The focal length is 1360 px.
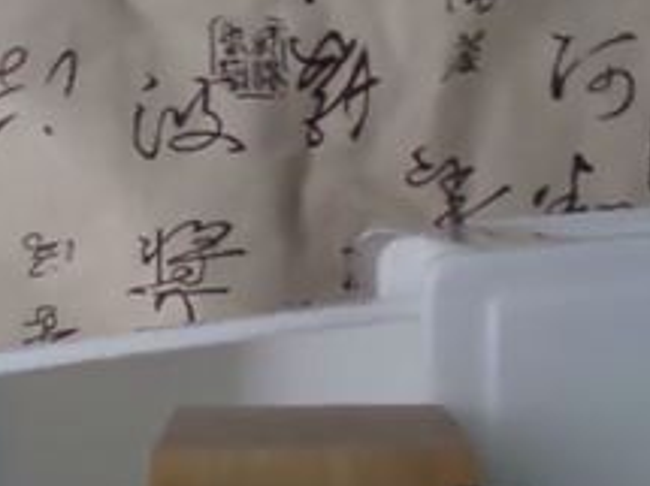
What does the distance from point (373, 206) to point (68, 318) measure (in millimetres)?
118

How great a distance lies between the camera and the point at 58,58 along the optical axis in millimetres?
486

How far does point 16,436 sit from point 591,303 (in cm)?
17.8

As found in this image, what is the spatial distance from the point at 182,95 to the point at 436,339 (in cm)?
21.1

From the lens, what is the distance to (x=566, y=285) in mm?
309

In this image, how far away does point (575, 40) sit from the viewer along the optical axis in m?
0.507

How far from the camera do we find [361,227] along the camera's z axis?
0.506 m

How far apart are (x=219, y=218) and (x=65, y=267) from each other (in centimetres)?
5.9

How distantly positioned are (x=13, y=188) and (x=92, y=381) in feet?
0.379

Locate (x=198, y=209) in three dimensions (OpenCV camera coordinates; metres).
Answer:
(-0.045, -0.012, 0.489)

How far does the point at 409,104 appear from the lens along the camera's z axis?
0.502m

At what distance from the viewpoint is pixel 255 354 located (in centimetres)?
39.0

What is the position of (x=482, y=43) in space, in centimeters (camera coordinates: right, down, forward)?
(5.8, -7.4, 50.2)

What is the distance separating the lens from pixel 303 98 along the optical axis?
0.499 m

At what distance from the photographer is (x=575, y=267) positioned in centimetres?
30.9

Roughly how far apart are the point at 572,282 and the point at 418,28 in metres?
0.213

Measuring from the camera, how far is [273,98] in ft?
1.630

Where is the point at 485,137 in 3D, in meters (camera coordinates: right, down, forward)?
(0.060, -0.039, 0.506)
